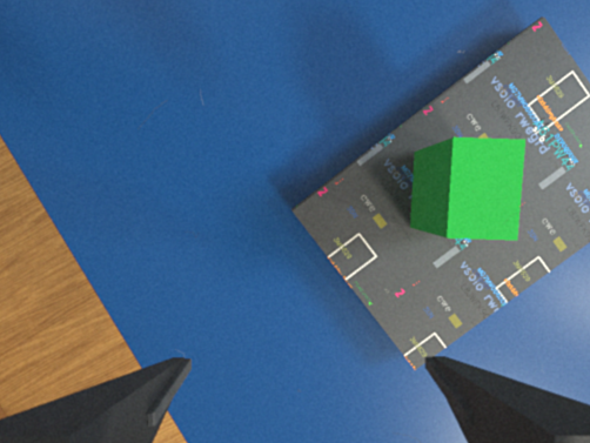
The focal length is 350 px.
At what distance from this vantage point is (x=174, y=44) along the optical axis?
206mm

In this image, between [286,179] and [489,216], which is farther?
[286,179]

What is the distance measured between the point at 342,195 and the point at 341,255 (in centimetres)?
3.4

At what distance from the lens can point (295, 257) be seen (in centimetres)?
21.6

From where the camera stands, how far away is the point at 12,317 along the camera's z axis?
889 millimetres

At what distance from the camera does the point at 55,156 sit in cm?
21.2

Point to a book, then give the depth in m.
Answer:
(467,274), 0.200 m

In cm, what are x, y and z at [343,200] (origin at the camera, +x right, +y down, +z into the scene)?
(2.8, -1.2, 19.7)

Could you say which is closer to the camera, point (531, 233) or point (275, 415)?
point (531, 233)

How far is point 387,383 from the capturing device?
0.221 metres

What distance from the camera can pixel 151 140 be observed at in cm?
21.1

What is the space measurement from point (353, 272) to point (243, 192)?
8.1 centimetres

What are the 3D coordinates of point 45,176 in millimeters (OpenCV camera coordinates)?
(-151, -27, 213)

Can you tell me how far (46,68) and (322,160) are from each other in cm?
17.2

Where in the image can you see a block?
(468, 188)

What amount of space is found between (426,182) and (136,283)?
0.179 m

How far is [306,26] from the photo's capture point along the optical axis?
8.08 inches

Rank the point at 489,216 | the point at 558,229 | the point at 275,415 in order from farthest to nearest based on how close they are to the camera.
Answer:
the point at 275,415 > the point at 558,229 > the point at 489,216

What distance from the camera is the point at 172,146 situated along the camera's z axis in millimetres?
211
